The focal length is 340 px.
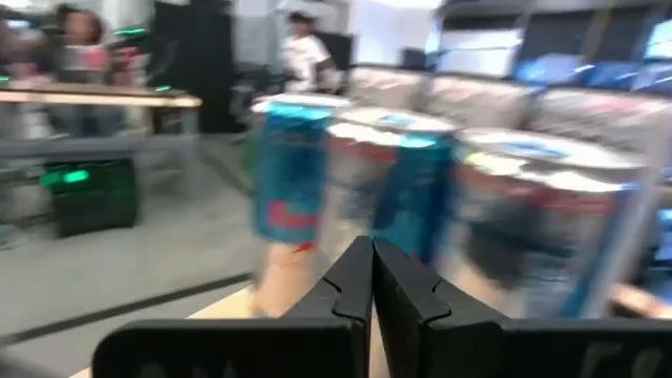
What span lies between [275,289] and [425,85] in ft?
0.471

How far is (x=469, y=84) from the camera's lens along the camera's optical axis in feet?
0.573

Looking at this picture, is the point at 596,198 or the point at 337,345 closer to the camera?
the point at 337,345

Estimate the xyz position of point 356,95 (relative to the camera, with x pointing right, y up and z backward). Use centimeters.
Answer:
(1.1, 6.3, -22.0)

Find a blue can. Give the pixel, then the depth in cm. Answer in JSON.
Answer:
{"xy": [288, 180], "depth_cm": 16.4}

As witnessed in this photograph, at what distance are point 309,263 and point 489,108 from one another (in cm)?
11.9

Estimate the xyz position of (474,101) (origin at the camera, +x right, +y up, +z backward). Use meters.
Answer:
(0.068, 0.045, -0.170)

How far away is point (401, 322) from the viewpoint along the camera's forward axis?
7.2 cm

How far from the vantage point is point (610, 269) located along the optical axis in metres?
0.106

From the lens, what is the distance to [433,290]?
69mm

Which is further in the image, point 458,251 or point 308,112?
point 308,112

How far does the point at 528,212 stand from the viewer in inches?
3.86

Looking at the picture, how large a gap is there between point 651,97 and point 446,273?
107 mm

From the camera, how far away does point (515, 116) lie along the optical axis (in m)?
0.165

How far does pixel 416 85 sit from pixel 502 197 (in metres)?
0.115

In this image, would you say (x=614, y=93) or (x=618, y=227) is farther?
(x=614, y=93)

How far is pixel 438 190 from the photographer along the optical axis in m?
0.122

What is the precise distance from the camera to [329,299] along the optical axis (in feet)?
0.215
